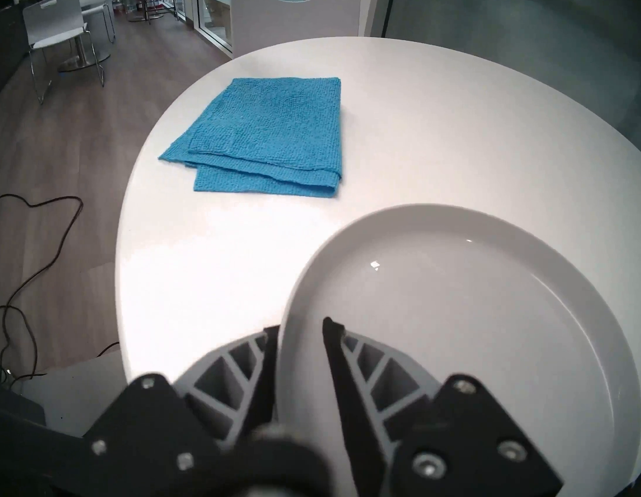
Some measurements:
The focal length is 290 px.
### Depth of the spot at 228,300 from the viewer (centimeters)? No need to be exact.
~13 centimeters

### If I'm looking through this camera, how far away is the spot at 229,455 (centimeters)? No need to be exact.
~5 centimeters

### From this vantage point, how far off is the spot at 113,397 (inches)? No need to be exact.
~25 inches

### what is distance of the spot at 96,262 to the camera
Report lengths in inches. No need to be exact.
~38 inches

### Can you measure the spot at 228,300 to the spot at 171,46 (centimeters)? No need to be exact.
~367 centimeters

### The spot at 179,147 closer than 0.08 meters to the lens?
no

